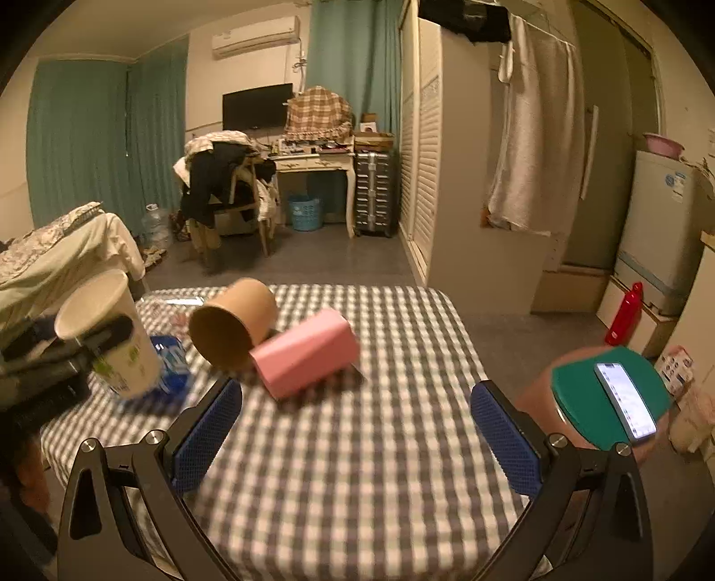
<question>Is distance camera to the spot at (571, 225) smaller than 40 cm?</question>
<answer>no</answer>
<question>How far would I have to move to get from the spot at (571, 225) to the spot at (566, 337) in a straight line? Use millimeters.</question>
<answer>554 mm</answer>
